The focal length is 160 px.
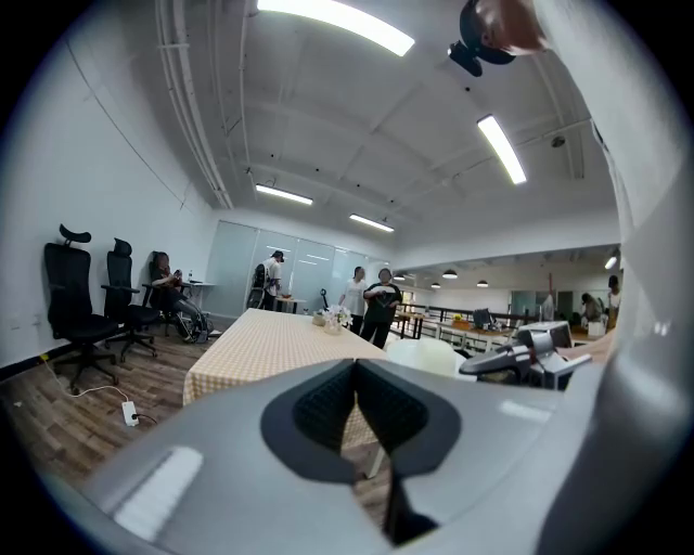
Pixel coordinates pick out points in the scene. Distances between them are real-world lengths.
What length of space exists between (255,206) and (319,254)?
7.246 feet

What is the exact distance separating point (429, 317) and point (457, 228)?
236.5cm

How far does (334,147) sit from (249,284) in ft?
11.96

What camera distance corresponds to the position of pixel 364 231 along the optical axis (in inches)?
206.43

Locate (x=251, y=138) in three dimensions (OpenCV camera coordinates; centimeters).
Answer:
(-200.7, -284.6, 240.8)

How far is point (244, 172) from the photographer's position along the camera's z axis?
3148 millimetres

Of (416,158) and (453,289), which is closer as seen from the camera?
(416,158)

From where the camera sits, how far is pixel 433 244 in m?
4.30

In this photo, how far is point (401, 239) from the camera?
5.53 meters

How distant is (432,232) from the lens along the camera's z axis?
14.353 feet

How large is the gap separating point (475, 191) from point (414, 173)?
5.228ft

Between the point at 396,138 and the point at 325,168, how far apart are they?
169.9 centimetres

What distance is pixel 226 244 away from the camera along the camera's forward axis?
137.37 inches

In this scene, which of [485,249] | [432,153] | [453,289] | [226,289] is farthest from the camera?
[453,289]

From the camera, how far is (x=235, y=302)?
353.3 centimetres

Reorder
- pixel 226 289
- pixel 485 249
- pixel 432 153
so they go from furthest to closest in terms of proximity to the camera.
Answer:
pixel 226 289
pixel 485 249
pixel 432 153

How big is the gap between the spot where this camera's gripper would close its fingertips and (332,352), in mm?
685

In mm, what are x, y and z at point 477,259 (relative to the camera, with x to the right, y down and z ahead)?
(2899, -418, 3154)

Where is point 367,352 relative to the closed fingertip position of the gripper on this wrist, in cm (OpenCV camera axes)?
(7.9, 32.8, 67.4)

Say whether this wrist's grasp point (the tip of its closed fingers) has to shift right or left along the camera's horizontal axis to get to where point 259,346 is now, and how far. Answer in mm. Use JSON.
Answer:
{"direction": "left", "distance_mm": 392}

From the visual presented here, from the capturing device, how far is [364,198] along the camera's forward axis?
394.0 centimetres

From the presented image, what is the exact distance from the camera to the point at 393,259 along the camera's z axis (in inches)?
224.30

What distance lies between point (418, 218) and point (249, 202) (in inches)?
193.03

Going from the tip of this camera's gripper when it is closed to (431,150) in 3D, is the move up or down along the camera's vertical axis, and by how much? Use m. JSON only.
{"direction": "up", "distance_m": 2.491}

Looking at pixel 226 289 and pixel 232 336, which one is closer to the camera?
pixel 232 336

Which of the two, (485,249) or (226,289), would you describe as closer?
(485,249)

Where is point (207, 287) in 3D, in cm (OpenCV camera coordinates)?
(-346.5, 24.0, 324.5)
